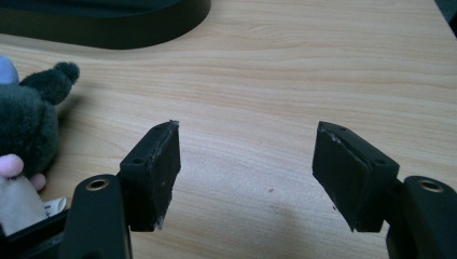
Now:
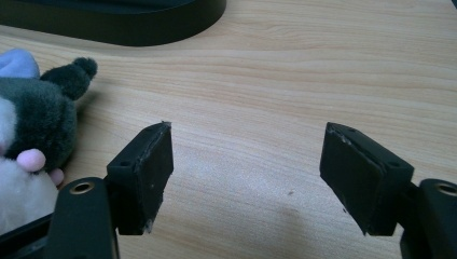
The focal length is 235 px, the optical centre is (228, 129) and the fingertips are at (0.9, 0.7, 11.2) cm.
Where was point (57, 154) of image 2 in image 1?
[37, 159]
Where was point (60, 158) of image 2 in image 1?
[41, 162]
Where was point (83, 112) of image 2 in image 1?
[66, 117]
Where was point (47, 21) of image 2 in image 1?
[30, 26]
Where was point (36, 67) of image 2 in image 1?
[14, 72]
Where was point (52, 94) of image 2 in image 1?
[30, 99]
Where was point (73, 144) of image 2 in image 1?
[55, 148]
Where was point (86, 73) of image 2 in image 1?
[67, 78]
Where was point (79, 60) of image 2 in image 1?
[60, 65]
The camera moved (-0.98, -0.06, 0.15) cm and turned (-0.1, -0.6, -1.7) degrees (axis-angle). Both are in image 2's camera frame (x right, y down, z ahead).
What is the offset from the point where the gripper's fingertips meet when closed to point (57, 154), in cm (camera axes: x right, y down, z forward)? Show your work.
Match in image 1: (37, 159)
Lens distortion: small
Without the rotation = (37, 159) rotated by (0.1, 0.6, 1.7) degrees = (40, 153)
Shift in x = 40 - 57 = -17 px
Pixels from centre = 40 - 228 = -188 px
Depth = (focal length · move right - pixels from centre · move ahead) / shift = (235 · (-0.98) - (-188) · 0.15) / (-17) = (-230.3 - (-28.2)) / (-17) = -202.1 / (-17) = 11.9 cm
Right of the camera = (x - centre x) · depth / focal length = (57 - 228) · 11.9 / 235 = -8.7 cm
Down from the camera = (y - centre y) · depth / focal length = (154 - 129) · 11.9 / 235 = 1.3 cm
Offset = (right, down, depth) - fingertips = (-8.7, 1.3, 11.9) - (0.9, 0.7, 11.2) = (-9.6, 0.6, 0.7) cm
Between the fingers? no
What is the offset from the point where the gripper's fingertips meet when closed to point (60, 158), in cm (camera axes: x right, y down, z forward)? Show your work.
Match in image 1: (41, 162)
Lens distortion: small
Without the rotation = (41, 162) rotated by (0.1, 0.6, 1.7) degrees = (44, 156)
Shift in x = 44 - 60 = -16 px
Pixels from centre = 44 - 228 = -184 px
Depth = (focal length · move right - pixels from centre · move ahead) / shift = (235 · (-0.98) - (-184) · 0.15) / (-16) = (-230.3 - (-27.6)) / (-16) = -202.7 / (-16) = 12.7 cm
Right of the camera = (x - centre x) · depth / focal length = (60 - 228) · 12.7 / 235 = -9.1 cm
Down from the camera = (y - centre y) · depth / focal length = (158 - 129) · 12.7 / 235 = 1.6 cm
Offset = (right, down, depth) - fingertips = (-9.1, 1.6, 12.7) - (0.9, 0.7, 11.2) = (-10.0, 0.9, 1.5) cm
Between the fingers? no
